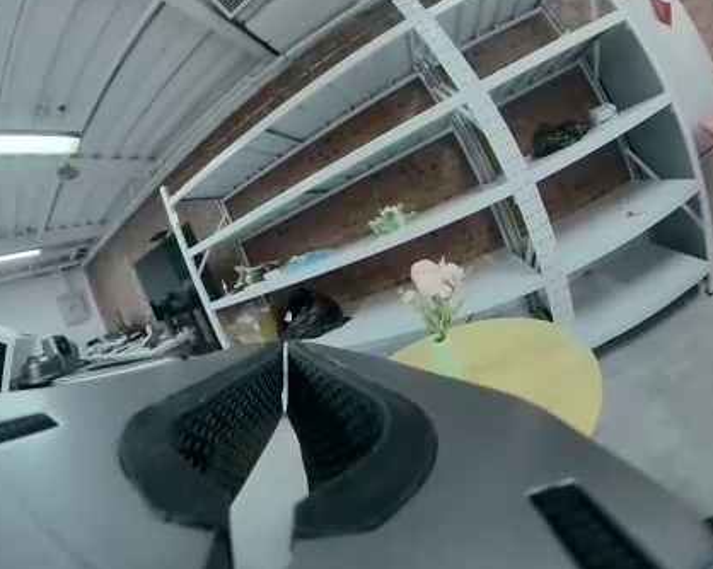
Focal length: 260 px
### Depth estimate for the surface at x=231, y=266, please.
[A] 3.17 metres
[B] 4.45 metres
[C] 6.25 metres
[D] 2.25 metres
[D] 2.25 metres

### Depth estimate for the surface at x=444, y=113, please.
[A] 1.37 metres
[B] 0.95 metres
[B] 0.95 metres

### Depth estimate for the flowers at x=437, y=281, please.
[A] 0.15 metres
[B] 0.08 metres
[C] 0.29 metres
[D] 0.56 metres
[D] 0.56 metres

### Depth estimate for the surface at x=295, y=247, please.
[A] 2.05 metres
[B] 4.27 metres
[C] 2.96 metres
[A] 2.05 metres

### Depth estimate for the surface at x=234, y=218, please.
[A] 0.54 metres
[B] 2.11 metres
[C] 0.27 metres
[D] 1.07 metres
[B] 2.11 metres

